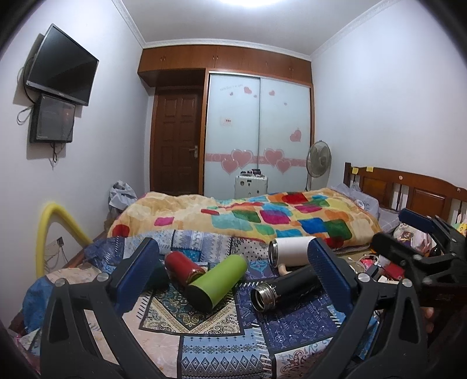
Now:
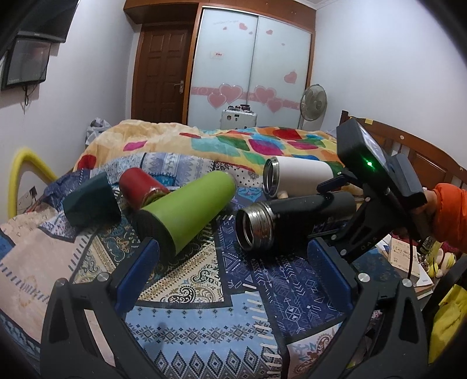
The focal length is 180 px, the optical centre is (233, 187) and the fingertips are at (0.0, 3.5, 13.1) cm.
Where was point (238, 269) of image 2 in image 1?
[248, 316]
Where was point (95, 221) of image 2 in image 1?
[151, 288]
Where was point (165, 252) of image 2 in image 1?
[205, 307]
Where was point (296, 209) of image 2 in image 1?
[291, 286]
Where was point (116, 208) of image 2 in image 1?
[167, 280]
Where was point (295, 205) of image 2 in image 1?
[290, 282]
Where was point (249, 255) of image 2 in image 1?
[259, 312]
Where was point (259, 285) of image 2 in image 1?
[261, 324]
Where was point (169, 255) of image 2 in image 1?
[208, 309]
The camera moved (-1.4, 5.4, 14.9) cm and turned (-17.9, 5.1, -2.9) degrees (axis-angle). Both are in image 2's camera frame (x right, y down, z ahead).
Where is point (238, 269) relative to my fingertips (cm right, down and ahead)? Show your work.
Match in image 1: (248, 316)
Lens distortion: too large to triangulate
Estimated depth ~ 18.8 cm
Right of the camera ~ 0.5 cm
Down from the camera ~ 9.2 cm
Offset = (right, down, depth) - fingertips = (0.5, 9.2, 18.8) - (0.0, 3.5, 13.1) = (0.5, 5.7, 5.7) cm
Between the fingers? no
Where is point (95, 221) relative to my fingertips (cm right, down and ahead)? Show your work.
Match in image 1: (151, 288)
Lens distortion: too large to triangulate
Estimated depth ~ 20.4 cm
Right of the camera ~ -20.5 cm
Down from the camera ~ 5.0 cm
Offset = (right, down, depth) - fingertips = (-20.5, 5.0, 20.4) - (0.0, 3.5, 13.1) = (-20.5, 1.5, 7.3) cm
Between the fingers? no
